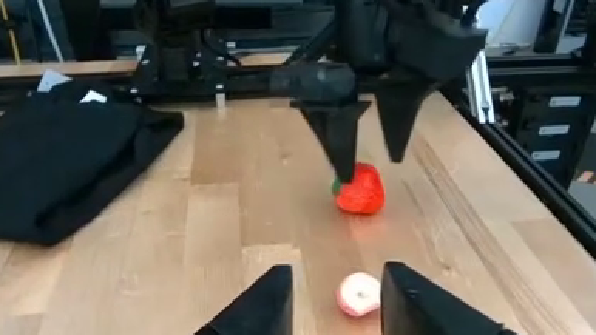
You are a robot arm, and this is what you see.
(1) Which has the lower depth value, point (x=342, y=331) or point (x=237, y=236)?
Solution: Point (x=342, y=331)
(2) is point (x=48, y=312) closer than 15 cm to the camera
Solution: No
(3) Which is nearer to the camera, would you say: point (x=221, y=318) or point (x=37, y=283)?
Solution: Point (x=221, y=318)
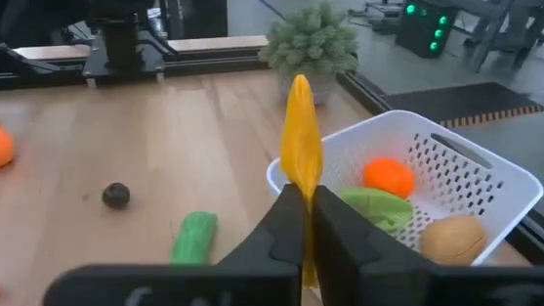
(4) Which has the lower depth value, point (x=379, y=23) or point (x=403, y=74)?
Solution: Point (x=403, y=74)
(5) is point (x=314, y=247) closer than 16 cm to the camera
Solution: Yes
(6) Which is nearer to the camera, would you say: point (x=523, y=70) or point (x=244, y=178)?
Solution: Point (x=244, y=178)
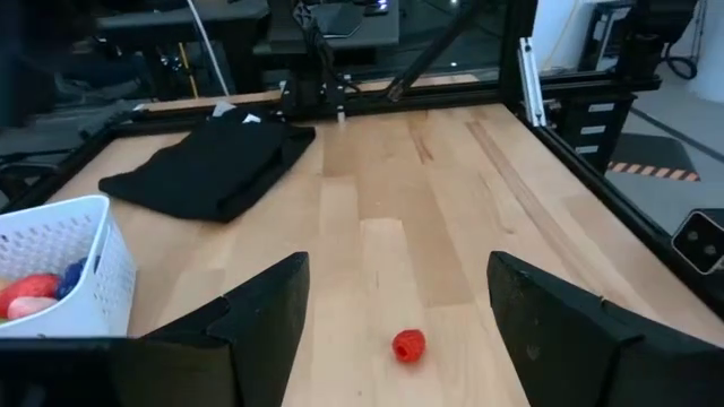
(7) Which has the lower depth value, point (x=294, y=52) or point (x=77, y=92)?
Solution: Point (x=294, y=52)
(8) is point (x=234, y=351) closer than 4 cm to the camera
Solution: No
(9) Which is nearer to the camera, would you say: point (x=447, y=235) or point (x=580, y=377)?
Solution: Point (x=580, y=377)
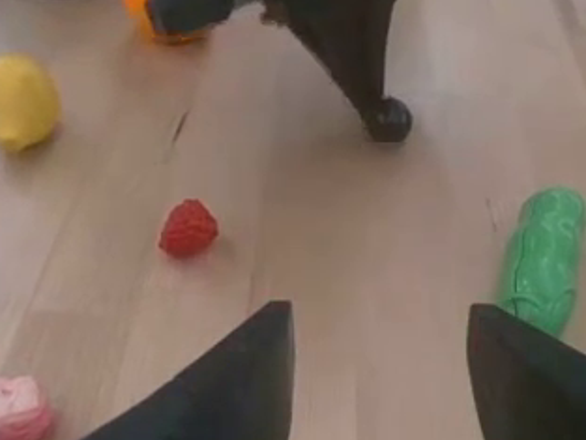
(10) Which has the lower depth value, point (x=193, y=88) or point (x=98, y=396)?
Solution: Point (x=98, y=396)
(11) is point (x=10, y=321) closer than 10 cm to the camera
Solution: No
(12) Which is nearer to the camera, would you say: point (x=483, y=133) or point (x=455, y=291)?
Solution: Point (x=455, y=291)
